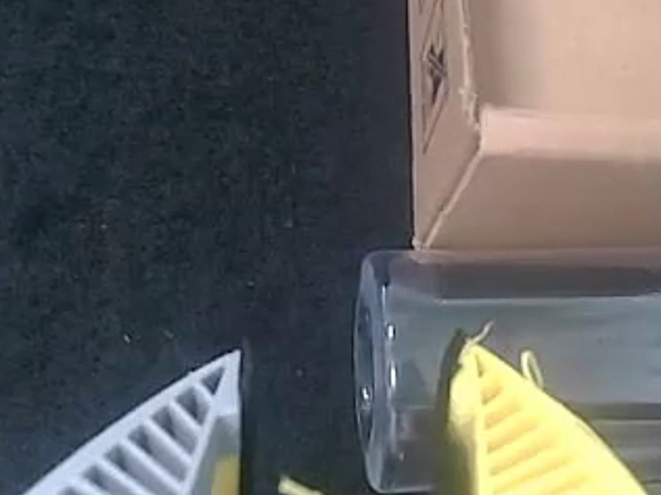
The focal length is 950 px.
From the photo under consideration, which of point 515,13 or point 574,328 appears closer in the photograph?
point 574,328

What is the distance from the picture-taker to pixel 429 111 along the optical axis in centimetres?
20.0

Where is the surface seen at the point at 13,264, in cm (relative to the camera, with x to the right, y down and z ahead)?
(-6.7, 0.4, 20.3)

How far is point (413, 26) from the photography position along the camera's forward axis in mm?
225

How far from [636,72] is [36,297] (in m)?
0.150

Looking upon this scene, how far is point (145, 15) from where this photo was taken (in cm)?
23.1

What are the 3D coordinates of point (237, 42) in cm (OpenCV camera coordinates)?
(-2.2, -4.9, 22.9)

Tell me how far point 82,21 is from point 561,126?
4.81 inches

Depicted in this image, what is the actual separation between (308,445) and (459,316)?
51mm

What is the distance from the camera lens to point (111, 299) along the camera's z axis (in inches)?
7.91

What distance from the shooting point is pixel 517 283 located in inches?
6.31

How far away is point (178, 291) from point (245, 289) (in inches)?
0.55

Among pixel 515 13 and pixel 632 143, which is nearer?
pixel 632 143

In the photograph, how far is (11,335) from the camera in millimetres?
196

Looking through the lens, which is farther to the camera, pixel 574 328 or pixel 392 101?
pixel 392 101

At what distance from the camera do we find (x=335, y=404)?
0.194m

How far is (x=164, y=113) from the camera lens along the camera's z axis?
220 millimetres

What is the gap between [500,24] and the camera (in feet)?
0.772

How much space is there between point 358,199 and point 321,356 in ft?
0.123

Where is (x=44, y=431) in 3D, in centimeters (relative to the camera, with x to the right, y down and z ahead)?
(-5.6, 3.6, 18.8)
